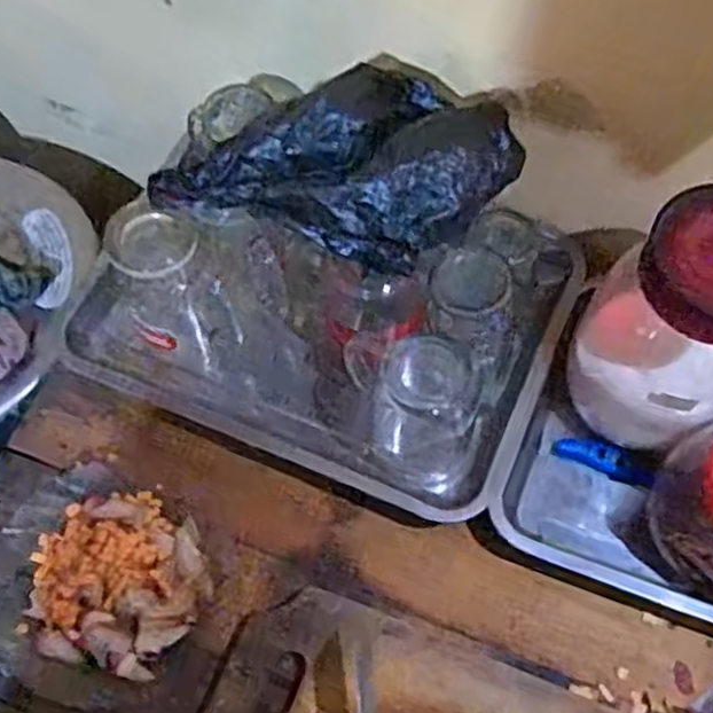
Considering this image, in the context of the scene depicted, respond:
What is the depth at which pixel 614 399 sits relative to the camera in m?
0.614

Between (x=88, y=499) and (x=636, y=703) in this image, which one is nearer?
(x=636, y=703)

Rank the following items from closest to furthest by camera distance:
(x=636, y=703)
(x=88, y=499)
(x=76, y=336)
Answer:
(x=636, y=703) → (x=88, y=499) → (x=76, y=336)

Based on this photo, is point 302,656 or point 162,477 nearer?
point 302,656

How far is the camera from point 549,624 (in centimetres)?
59.4

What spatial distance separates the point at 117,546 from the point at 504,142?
0.397m

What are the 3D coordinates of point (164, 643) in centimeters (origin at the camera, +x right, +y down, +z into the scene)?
(-13.7, 21.0, 57.3)

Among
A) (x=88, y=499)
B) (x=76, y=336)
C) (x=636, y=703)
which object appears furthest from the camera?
(x=76, y=336)

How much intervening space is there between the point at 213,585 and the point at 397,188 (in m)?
0.312

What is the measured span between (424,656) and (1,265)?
517mm

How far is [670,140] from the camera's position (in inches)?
23.21

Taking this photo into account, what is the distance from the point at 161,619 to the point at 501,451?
28.3 centimetres

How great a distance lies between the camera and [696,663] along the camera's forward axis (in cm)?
58.3

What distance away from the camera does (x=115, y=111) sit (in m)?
0.905

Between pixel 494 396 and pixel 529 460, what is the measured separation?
6.0 cm

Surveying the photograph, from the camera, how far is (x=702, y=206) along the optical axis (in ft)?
1.712

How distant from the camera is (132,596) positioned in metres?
0.573

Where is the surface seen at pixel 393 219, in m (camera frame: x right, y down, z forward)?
(0.026, -0.086, 0.566)

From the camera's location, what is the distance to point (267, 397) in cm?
70.4

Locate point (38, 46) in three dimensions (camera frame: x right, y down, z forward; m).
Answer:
(-0.335, -0.317, 0.925)

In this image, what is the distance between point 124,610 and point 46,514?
0.382 ft

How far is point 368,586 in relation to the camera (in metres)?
0.606

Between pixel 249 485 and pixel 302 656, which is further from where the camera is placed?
pixel 249 485
